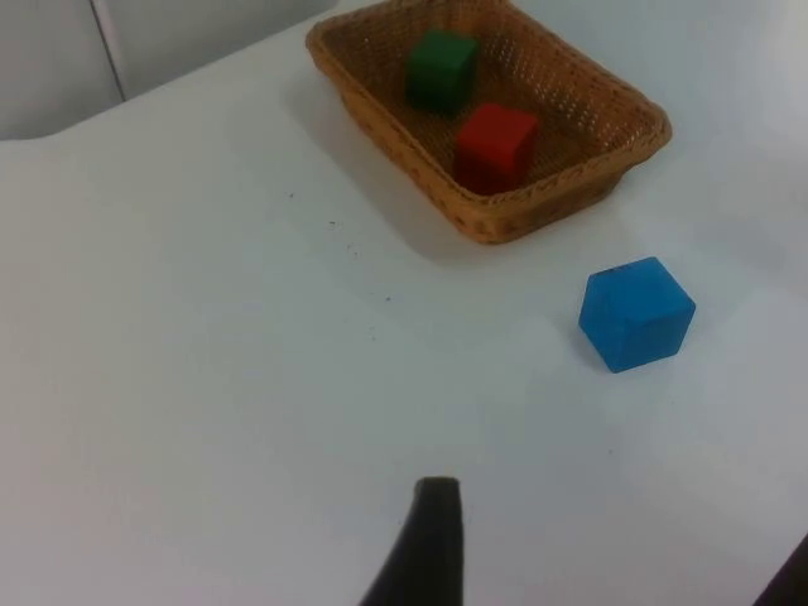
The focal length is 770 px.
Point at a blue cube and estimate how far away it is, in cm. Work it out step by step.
Location: (638, 312)
Endpoints: (584, 330), (689, 296)
Apparent size = √((689 - 584)² + (330 - 296)²) = 110 px
True size ≈ 7.3 cm
Distance = focal length · true size / apparent size = 770 · 7.3 / 110 = 51.1 cm
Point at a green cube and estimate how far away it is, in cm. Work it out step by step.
Location: (442, 66)
Endpoints: (435, 110), (446, 31)
Apparent size = √((446 - 435)² + (110 - 31)²) = 80 px
True size ≈ 6.8 cm
Distance = focal length · true size / apparent size = 770 · 6.8 / 80 = 65.5 cm
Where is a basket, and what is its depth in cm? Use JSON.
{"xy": [601, 129], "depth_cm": 65.0}
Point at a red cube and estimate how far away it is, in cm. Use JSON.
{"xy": [495, 148], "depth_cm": 58.7}
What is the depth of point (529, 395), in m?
0.51
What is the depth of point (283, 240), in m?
0.61
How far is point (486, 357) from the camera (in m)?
0.53
